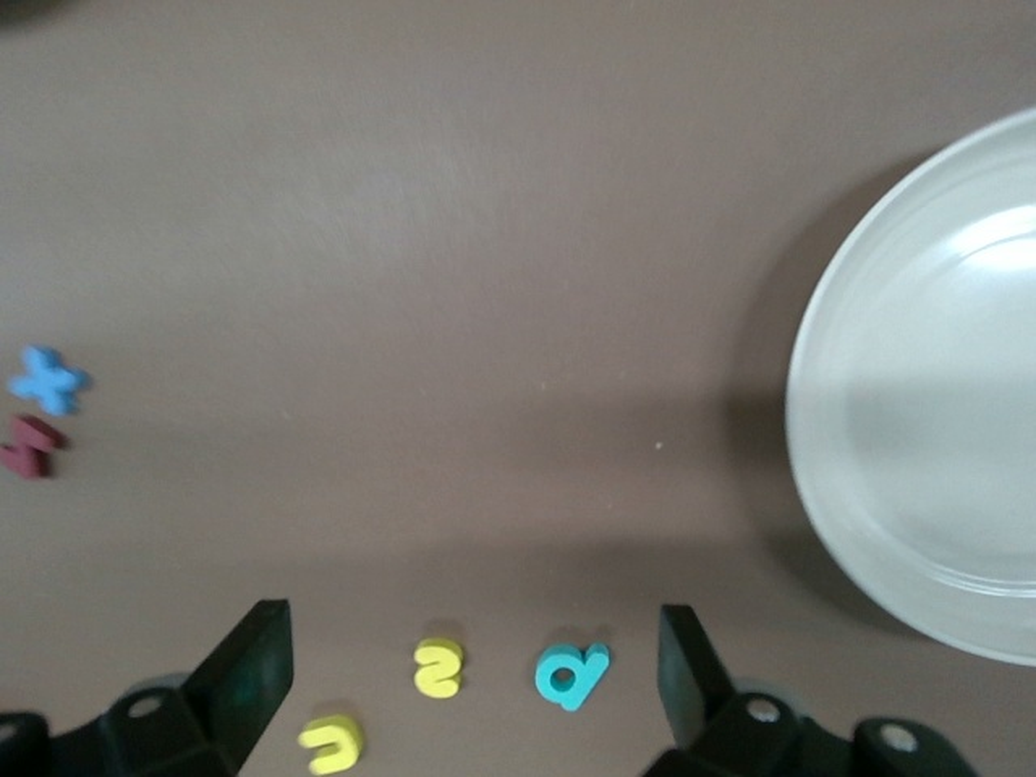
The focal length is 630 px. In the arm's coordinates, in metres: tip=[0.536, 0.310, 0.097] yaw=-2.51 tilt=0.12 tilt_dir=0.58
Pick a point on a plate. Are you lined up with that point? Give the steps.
Plate: at (912, 379)
Spot straight below the gripper: (522, 504)
Offset right in the picture ≈ 0.151 m
Offset up in the picture ≈ 0.054 m
Picture right, in the arm's axes = (cos(yaw), sin(yaw)) = (cos(-2.51), sin(-2.51)) = (-0.807, -0.590)
Picture up, in the arm's axes = (-sin(yaw), cos(yaw)) = (0.590, -0.807)
Move = offset right × picture right + offset up × picture up = 0.151 × (-0.807, -0.590) + 0.054 × (0.590, -0.807) = (-0.090, -0.133) m
New position = tip + move = (0.536, 0.310) + (-0.090, -0.133) = (0.446, 0.177) m
Length of the move = √((-0.090)² + (-0.133)²) = 0.161 m
Lined up (within 0.02 m)? 0.161 ≥ 0.02, so no
